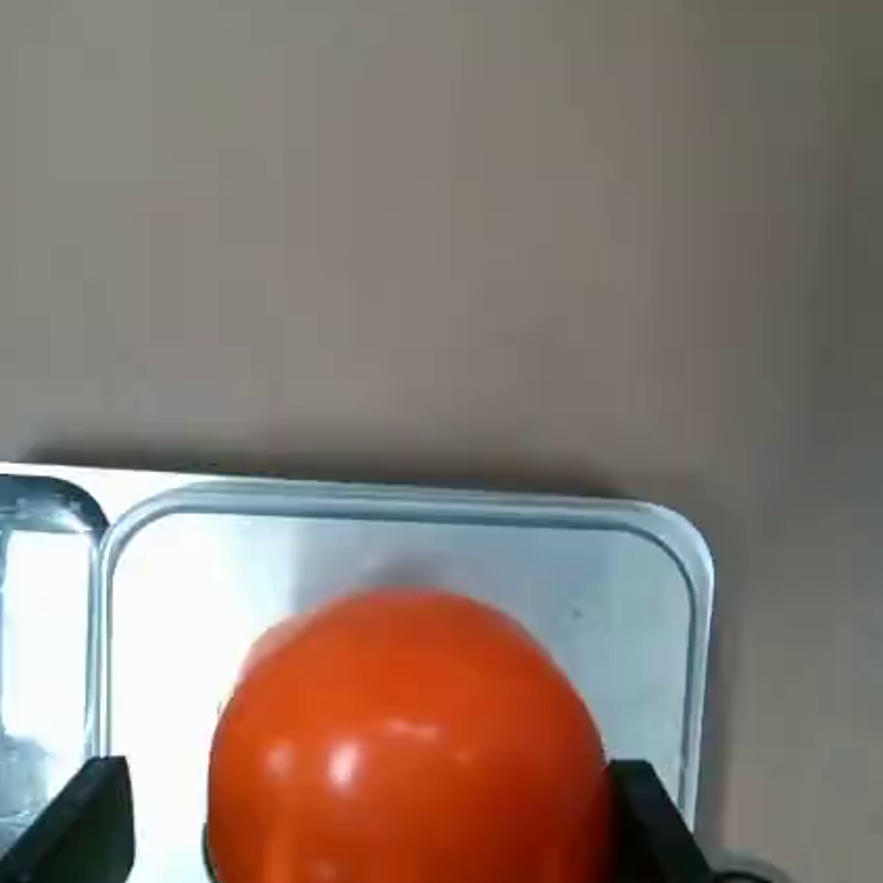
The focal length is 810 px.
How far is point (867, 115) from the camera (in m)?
0.216
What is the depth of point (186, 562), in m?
0.193
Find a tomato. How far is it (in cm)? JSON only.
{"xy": [408, 794], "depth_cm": 11.7}
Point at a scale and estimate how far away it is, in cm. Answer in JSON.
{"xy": [176, 627], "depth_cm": 19.5}
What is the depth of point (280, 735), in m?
0.122
